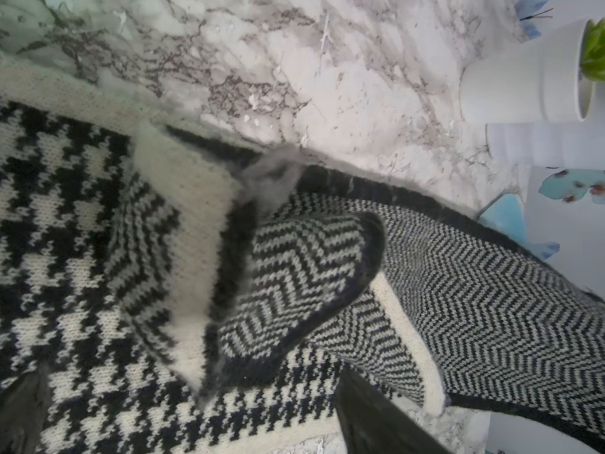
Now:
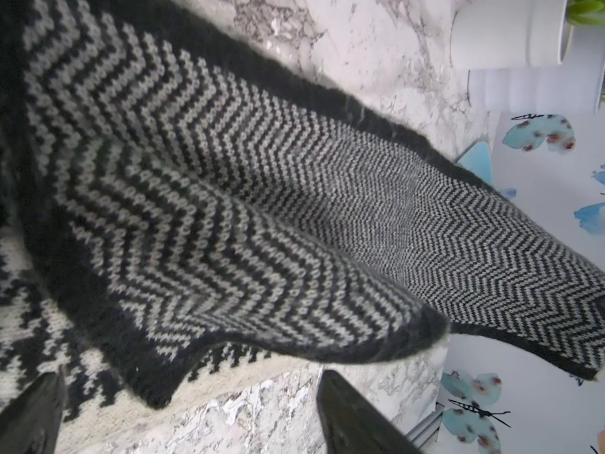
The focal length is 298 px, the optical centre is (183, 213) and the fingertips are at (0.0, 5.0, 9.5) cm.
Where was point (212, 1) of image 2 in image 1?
[185, 86]
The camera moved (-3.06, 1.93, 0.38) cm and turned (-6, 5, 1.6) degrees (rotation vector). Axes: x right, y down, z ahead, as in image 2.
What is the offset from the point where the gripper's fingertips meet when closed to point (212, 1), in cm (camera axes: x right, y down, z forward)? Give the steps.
In image 1: (185, 86)
Lens distortion: small
With the camera's turn undone = (185, 86) rotated by (6, -5, -1.6) degrees = (154, 47)
Disparity in x = 154 - 212 = -58 px
Pixels from centre = 154 - 183 = -29 px
Depth = (focal length · move right - pixels from centre · move ahead) / disparity = (298 · (-3.06) - (-29) · 0.38) / (-58) = (-911.88 - (-11.02)) / (-58) = -900.86 / (-58) = 15.5 cm
Right of the camera ≈ 1.5 cm
Down from the camera ≈ -10.3 cm
From the fingertips = (right, down, depth) - fingertips = (1.5, -10.3, 15.5) - (0.0, 5.0, 9.5) = (1.5, -15.3, 6.0) cm
Between the fingers? no
